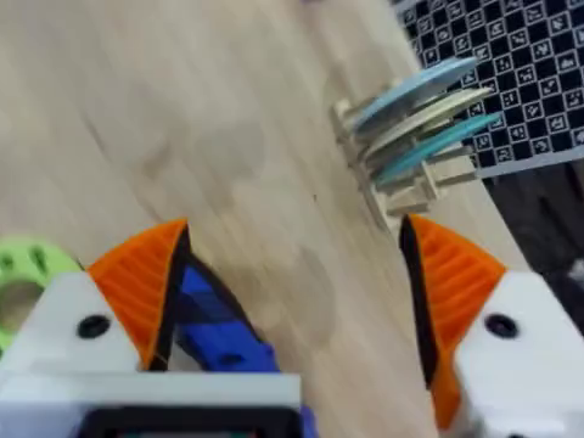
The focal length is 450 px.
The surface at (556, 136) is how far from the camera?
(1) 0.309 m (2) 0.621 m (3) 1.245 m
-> (3)
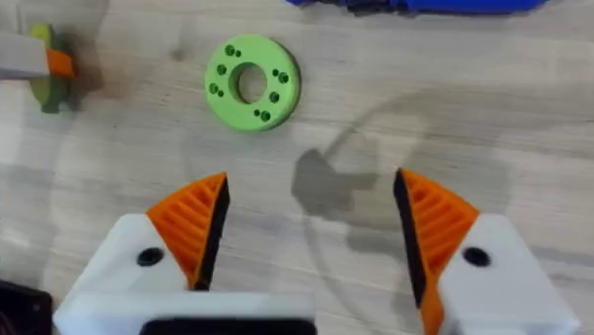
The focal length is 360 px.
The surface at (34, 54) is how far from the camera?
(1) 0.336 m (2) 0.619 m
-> (1)
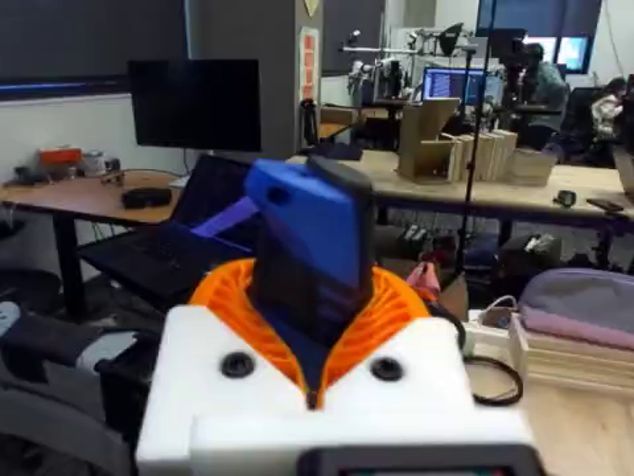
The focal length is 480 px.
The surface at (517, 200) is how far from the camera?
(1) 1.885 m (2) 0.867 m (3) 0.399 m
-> (1)
